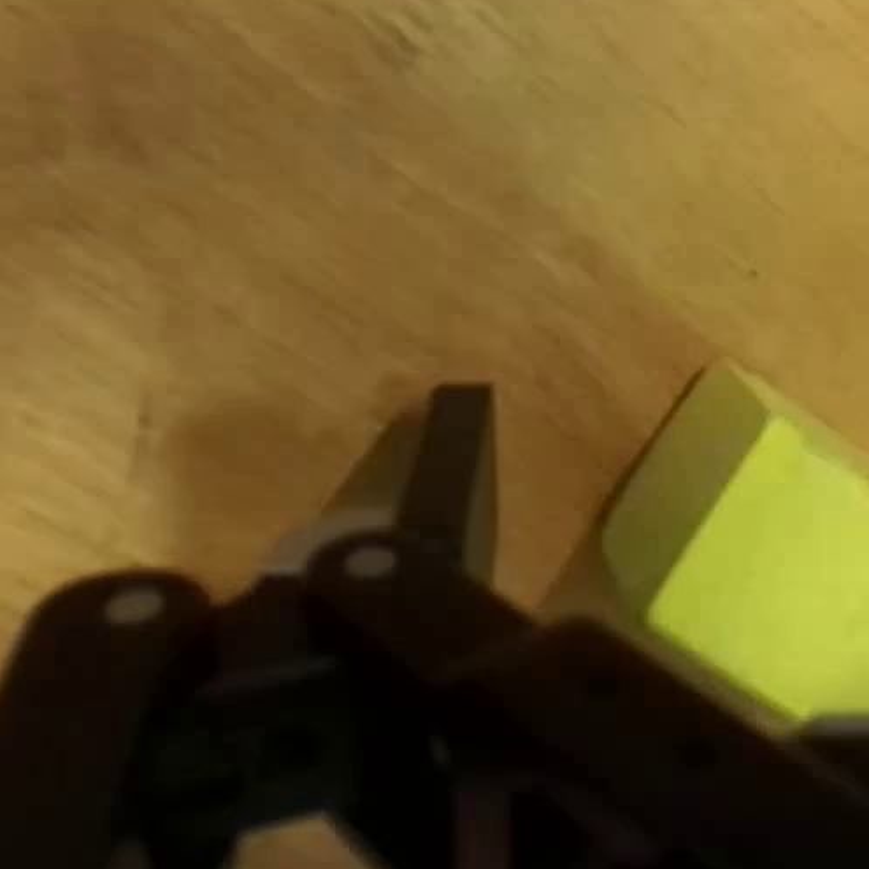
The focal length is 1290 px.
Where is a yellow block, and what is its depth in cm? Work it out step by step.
Pixel: (792, 576)
Endpoints: (713, 667), (858, 460)
Apparent size = √((858 - 713)² + (667 - 460)²) = 253 px
Actual size ≈ 3.1 cm
Distance = focal length · actual size / apparent size = 1290 · 3.1 / 253 = 15.8 cm
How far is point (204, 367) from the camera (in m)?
0.167
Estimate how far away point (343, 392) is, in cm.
17.2
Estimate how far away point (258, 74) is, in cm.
16.7
